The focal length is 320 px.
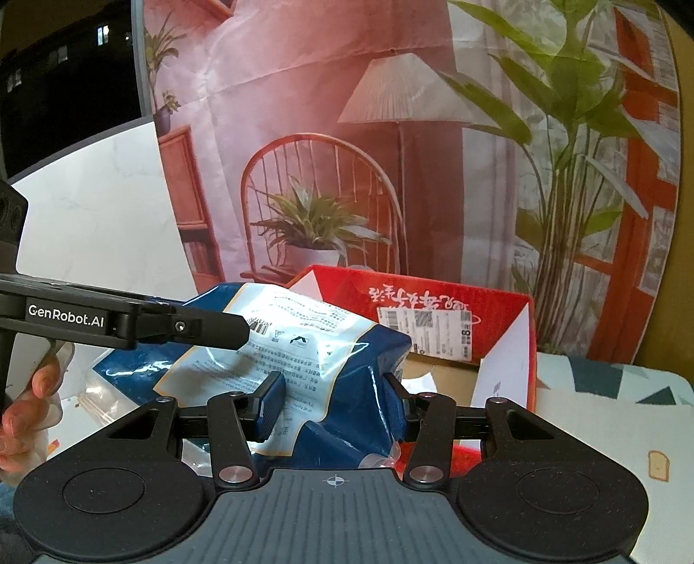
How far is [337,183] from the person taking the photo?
59.3 cm

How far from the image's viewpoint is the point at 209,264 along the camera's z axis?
0.94 m

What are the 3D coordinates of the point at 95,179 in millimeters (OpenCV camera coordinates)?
(-866, -445, 872)

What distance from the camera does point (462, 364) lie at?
1.369 ft

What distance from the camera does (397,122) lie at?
1.549 feet

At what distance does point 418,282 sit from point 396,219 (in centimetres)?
22.0

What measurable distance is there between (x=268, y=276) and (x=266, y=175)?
26.7cm

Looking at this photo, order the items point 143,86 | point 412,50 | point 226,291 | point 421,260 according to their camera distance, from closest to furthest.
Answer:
point 226,291
point 412,50
point 421,260
point 143,86

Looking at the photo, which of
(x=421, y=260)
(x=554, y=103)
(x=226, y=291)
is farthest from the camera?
(x=421, y=260)

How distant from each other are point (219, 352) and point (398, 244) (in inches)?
19.74

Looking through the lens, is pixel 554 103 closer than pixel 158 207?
Yes

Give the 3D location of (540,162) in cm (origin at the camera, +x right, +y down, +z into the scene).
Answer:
(31.2, -21.3, 38.6)

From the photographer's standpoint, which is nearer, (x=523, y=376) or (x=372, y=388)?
(x=372, y=388)

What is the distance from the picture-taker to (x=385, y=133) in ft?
1.62

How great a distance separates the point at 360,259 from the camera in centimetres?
66.2

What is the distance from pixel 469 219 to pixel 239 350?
1.558 feet

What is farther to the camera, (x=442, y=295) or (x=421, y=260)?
(x=421, y=260)

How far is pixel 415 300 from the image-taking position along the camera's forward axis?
40.7 centimetres

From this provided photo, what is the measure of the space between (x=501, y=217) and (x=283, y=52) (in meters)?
0.51

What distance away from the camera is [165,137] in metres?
0.77

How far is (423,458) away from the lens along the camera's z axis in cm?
6.0

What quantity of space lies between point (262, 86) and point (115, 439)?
691mm

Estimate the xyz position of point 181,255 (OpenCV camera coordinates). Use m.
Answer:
(-0.585, -0.181, 1.135)
